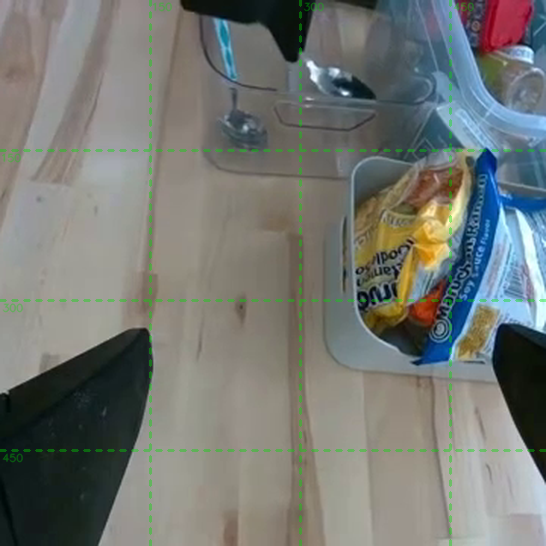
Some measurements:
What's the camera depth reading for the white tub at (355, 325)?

31.0 centimeters

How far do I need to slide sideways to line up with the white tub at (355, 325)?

right: 3.1 centimeters

